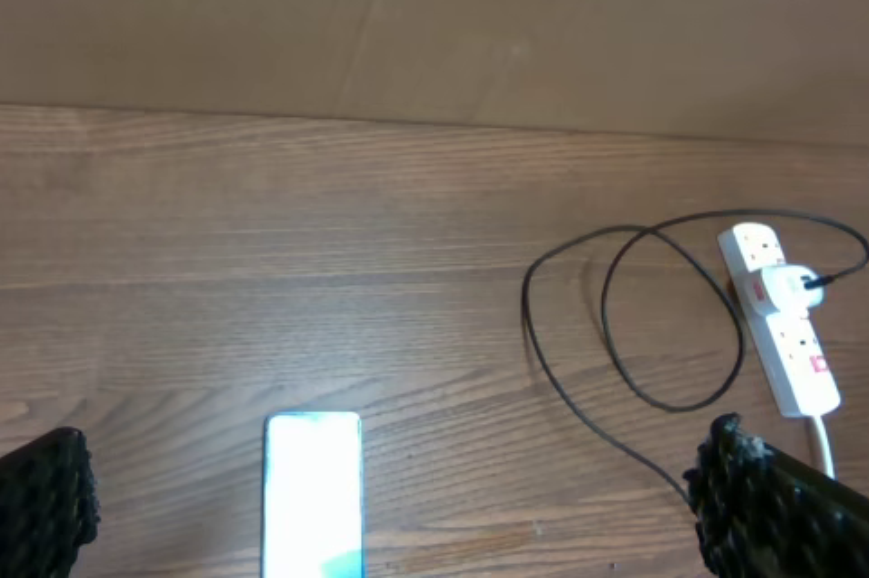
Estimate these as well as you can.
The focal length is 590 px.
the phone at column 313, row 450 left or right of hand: left
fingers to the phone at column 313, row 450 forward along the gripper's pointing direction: 0.274 m
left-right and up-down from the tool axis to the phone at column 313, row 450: 0.050 m left, 0.268 m down
